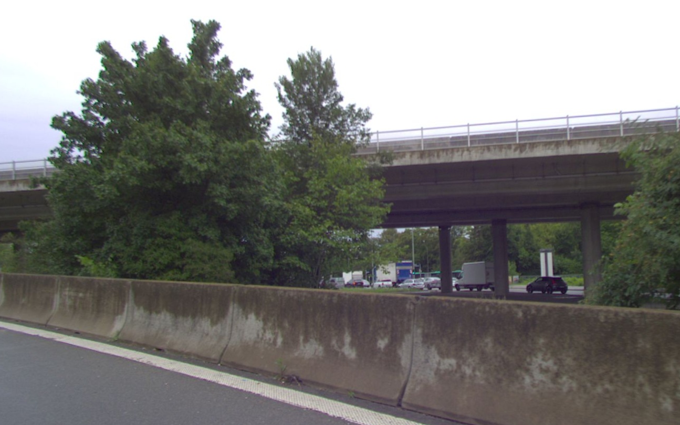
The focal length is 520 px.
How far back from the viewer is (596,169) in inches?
1005

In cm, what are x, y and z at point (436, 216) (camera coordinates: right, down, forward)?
(819, 32, 4389)

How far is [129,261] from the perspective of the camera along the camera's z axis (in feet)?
41.1

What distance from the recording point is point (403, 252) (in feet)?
57.6

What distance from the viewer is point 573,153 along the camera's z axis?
23116 mm

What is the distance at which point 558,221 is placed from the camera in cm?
4061

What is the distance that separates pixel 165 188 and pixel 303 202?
16.0ft

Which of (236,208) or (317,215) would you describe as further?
(317,215)

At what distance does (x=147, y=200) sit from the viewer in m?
14.3

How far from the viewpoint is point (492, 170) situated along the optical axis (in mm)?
26278

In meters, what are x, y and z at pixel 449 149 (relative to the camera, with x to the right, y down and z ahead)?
(5.69, -3.14, 26.77)

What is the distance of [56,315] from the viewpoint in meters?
10.9

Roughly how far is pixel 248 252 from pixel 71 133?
5.37 metres

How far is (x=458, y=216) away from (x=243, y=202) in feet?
108

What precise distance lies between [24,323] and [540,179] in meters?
23.2

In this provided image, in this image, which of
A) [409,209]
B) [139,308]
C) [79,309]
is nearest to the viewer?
[139,308]

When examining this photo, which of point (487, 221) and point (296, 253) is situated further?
point (487, 221)

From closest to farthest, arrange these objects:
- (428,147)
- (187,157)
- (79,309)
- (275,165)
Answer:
(79,309), (187,157), (275,165), (428,147)

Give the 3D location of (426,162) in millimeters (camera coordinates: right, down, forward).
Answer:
(4248, -2358, 25564)

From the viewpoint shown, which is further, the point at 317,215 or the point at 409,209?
the point at 409,209

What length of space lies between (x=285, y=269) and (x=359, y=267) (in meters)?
4.51

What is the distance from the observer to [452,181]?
28.4 m

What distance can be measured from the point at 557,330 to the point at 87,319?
15.9 m
